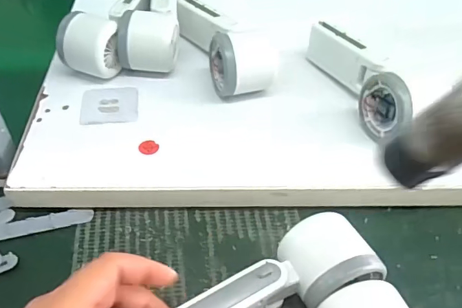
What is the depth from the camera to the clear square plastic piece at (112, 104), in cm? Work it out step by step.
Opposite edges: (80, 107), (138, 104)
True span across the view ≈ 5.8 cm
Span in pixels = sqrt((138 - 80)^2 + (107 - 104)^2) = 58 px
Focal length ≈ 440 px
Distance from the camera = focal length * true span / span in pixels = 440 * 5.8 / 58 = 44.0 cm
